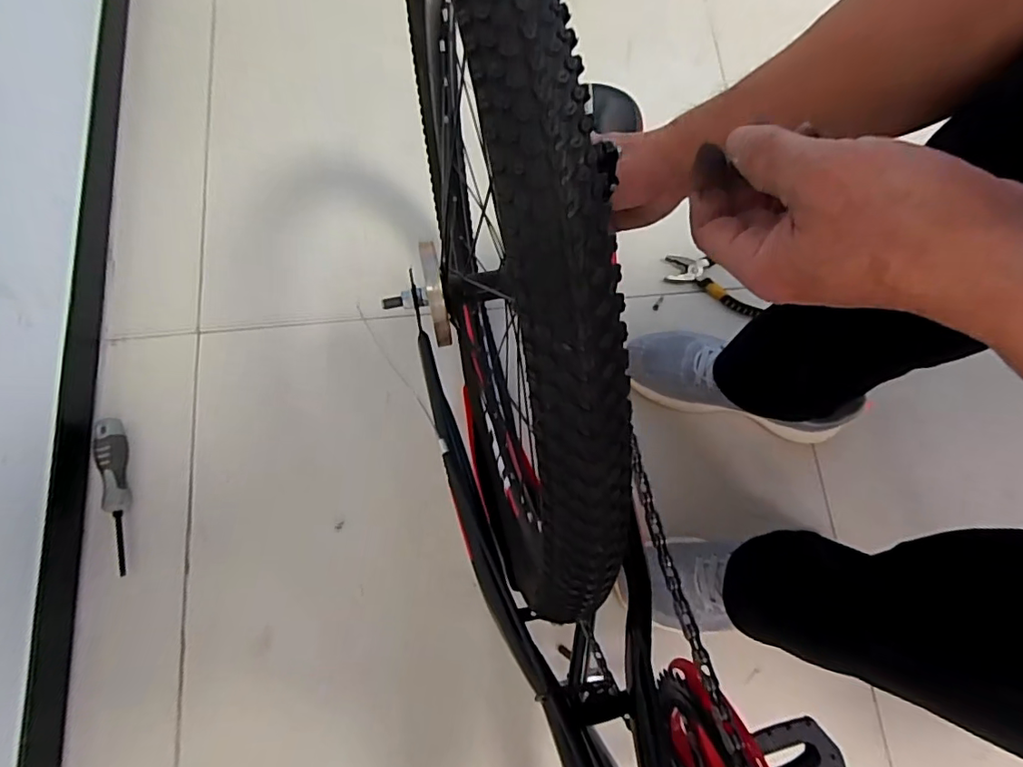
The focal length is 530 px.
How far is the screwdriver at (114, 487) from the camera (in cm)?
65.2
